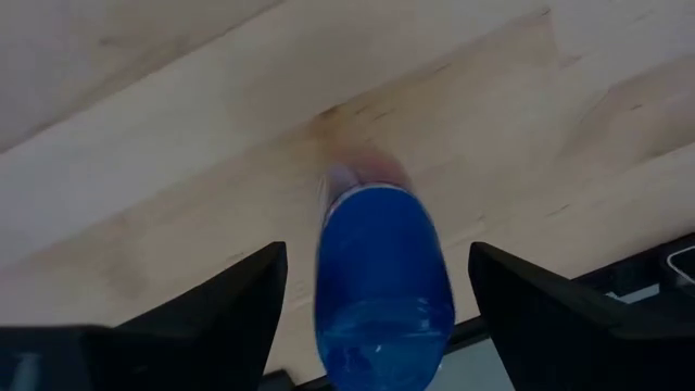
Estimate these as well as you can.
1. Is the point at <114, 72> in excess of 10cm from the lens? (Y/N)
Y
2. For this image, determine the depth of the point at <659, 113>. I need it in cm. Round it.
17cm
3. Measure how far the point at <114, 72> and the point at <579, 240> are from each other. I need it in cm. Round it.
25cm
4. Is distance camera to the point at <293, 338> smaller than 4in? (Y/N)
N
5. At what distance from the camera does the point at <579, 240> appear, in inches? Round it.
8in
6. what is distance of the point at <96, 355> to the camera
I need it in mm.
35mm
